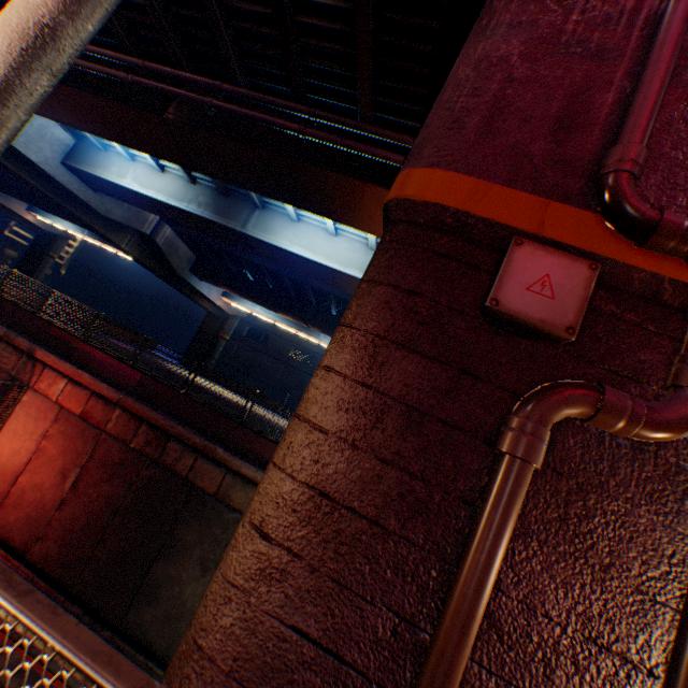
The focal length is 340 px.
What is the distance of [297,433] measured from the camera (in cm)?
255

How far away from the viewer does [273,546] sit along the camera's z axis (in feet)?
7.61

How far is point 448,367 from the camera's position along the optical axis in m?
2.48

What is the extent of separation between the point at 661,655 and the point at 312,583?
203 centimetres

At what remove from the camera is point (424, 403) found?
243 cm

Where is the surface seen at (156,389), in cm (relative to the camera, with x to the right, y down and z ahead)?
(-689, 168, 1263)

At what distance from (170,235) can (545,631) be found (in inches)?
1082

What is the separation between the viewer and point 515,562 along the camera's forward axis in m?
2.13

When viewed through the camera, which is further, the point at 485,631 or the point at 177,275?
the point at 177,275

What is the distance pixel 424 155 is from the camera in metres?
2.98

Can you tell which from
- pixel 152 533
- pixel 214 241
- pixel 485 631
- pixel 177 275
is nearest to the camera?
pixel 485 631

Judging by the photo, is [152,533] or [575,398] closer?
[575,398]

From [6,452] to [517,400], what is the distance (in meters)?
17.2

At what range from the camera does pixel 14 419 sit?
1280 cm

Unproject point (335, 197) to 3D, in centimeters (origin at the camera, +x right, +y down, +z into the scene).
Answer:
(-21, -379, 889)

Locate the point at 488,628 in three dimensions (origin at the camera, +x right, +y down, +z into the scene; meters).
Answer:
(0.87, 1.70, 2.06)

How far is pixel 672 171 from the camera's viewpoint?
2598 mm

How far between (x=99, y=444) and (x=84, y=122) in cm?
1096

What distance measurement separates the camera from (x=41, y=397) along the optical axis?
12906 millimetres

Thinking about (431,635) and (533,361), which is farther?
(533,361)

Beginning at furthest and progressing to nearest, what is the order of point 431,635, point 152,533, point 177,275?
point 177,275 → point 152,533 → point 431,635

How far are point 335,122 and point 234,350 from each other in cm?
4327

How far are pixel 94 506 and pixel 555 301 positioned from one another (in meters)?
14.8
